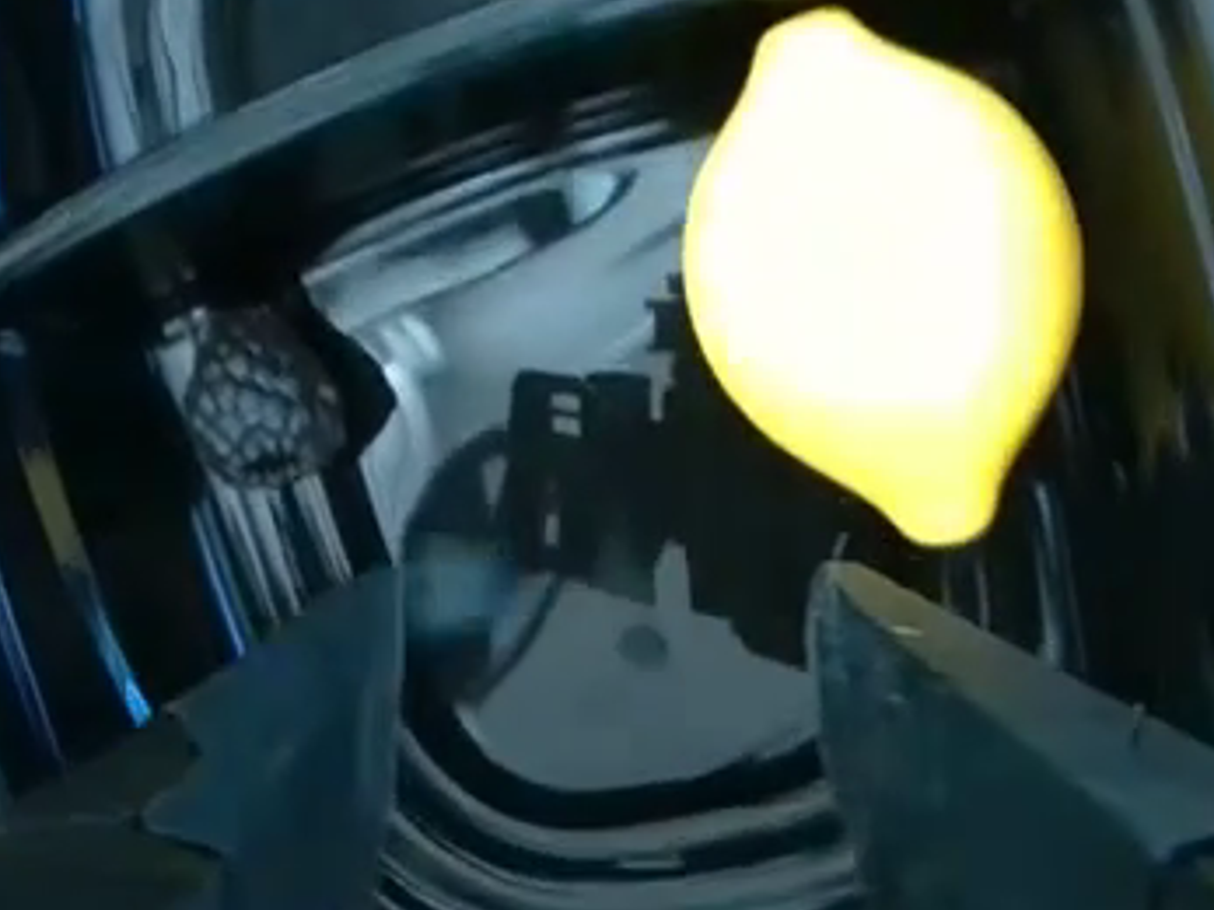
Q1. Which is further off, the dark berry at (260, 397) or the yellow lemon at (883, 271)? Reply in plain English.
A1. The dark berry is the farther one.

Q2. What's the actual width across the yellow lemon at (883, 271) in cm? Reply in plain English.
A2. Somewhere near 4.3 cm.

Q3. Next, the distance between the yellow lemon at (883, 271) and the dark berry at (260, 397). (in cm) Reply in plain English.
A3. The distance is about 8.8 cm.

